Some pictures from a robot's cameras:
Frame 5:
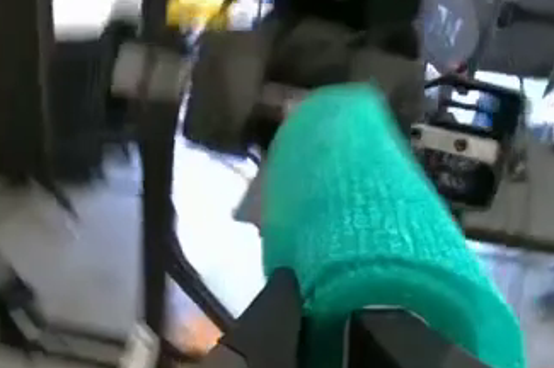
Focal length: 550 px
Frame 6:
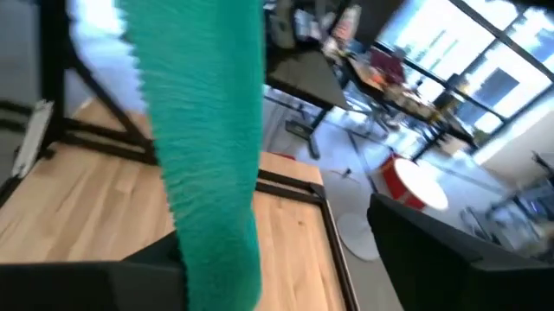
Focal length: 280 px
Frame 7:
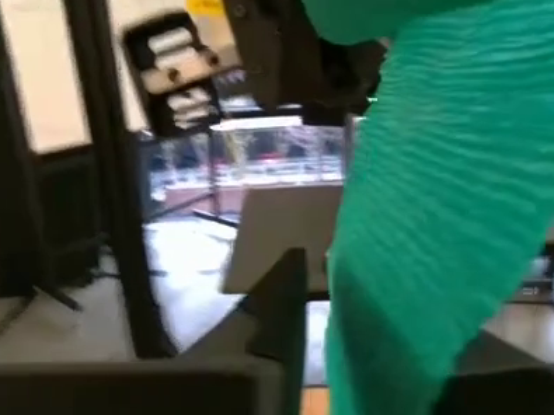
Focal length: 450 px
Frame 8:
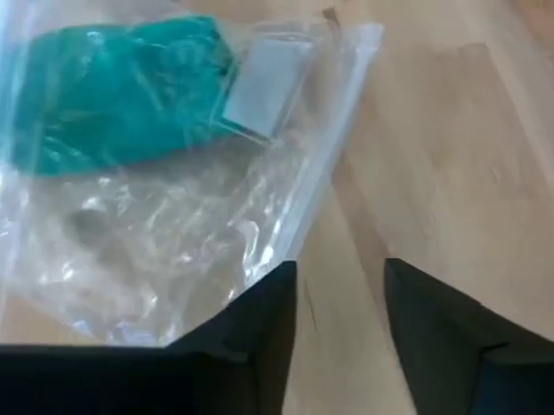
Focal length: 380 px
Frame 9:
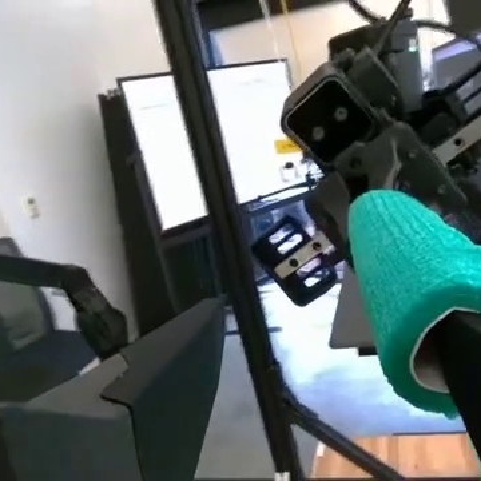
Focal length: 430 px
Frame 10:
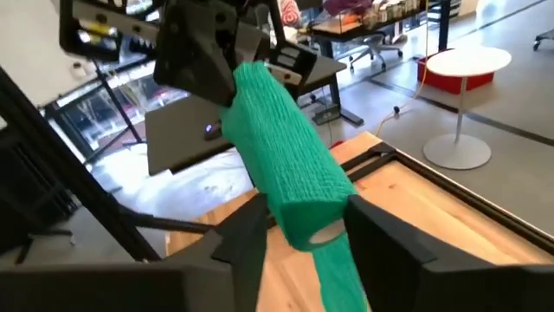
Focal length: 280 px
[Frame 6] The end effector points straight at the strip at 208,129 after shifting 3 cm left and 4 cm up.
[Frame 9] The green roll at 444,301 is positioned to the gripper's right.
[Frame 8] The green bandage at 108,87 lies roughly 15 cm from the fingertips.
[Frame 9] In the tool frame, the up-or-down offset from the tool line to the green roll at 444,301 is 1 cm up.
